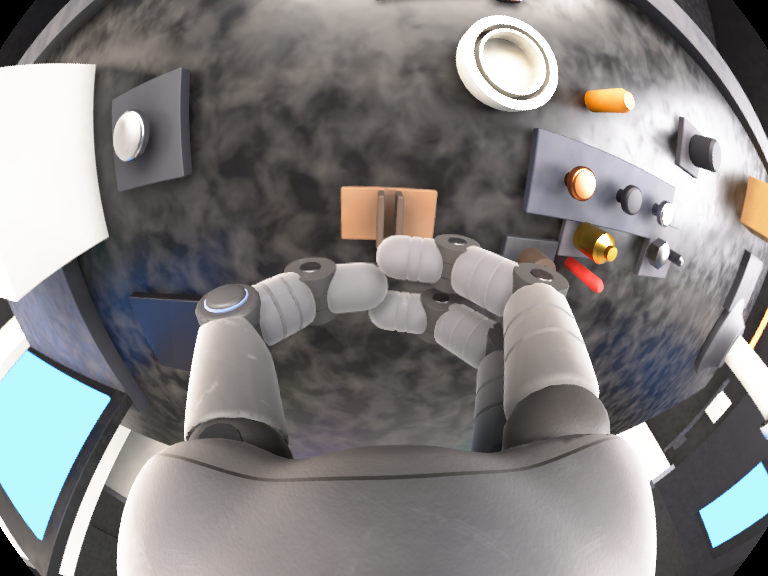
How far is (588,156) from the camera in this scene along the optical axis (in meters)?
0.210

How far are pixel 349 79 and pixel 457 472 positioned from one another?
0.880 feet

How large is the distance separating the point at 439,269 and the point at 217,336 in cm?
8.9

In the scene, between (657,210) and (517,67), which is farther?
(657,210)

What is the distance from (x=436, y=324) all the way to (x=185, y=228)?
0.297 meters

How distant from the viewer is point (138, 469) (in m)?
1.162

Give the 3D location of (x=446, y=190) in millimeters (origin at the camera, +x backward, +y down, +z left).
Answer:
(-247, -94, -60)

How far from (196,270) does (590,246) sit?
45.1 centimetres

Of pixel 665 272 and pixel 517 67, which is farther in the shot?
pixel 665 272

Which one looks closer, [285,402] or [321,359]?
[321,359]

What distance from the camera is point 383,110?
0.683ft

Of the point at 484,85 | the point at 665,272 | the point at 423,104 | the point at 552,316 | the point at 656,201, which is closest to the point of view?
the point at 552,316

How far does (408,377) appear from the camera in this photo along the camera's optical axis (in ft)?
1.221

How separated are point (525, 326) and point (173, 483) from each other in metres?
0.085

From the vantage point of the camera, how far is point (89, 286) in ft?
0.927

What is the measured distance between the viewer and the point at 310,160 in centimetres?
22.9

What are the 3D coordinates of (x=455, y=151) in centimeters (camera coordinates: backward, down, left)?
(-22.8, -12.8, -6.7)

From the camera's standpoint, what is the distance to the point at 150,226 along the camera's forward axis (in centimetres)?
24.7

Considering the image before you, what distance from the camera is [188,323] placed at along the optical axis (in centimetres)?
30.0

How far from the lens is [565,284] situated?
8.5cm

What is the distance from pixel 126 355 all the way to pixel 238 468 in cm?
60.5

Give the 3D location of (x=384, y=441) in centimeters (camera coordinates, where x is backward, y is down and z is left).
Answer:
(-46.7, 29.5, -0.1)

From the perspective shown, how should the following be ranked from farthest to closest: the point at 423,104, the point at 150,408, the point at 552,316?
the point at 150,408
the point at 423,104
the point at 552,316
